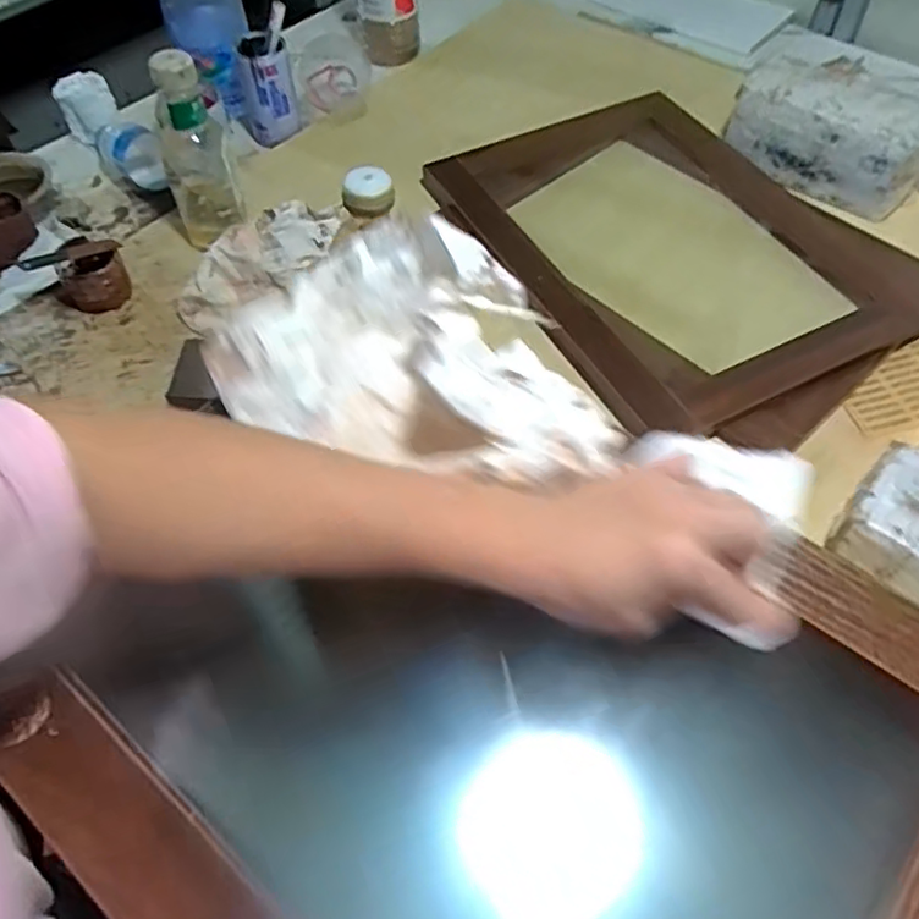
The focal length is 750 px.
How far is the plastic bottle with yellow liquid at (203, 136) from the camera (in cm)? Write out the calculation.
Opposite edges: (166, 49), (215, 240)
Real size ≈ 20.4 cm
Size in the image = √((215 - 166)² + (240 - 49)²) = 197 px
Distance = focal length × real size / size in the image = 750 × 20.4 / 197 = 77.7 cm
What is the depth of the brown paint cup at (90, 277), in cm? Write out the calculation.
Opposite edges: (58, 283), (132, 284)
Real size ≈ 7.7 cm
Size in the image = √((132 - 58)² + (284 - 283)²) = 74 px
Distance = focal length × real size / size in the image = 750 × 7.7 / 74 = 78.0 cm
